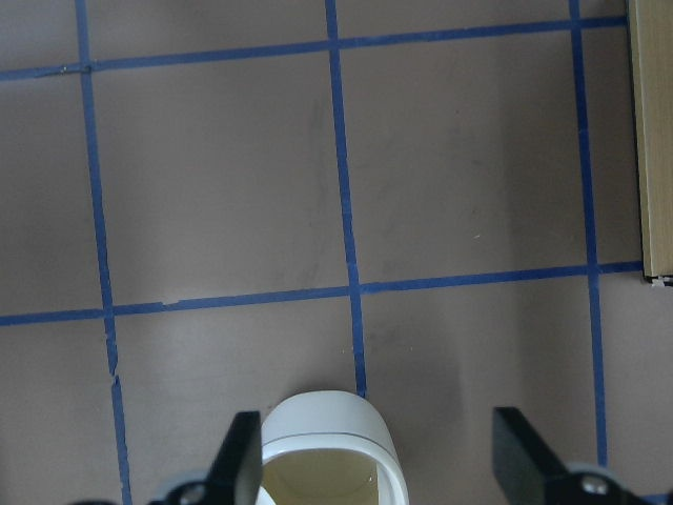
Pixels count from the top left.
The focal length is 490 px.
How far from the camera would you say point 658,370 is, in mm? About 484 mm.
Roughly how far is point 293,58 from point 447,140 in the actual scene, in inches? Just about 6.6 in.
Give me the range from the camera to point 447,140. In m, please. Roughly 0.471 m from the viewpoint.
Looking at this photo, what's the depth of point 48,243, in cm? Estimated at 47.3 cm.
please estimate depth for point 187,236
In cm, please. 47.5 cm.
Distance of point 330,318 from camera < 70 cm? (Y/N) Y
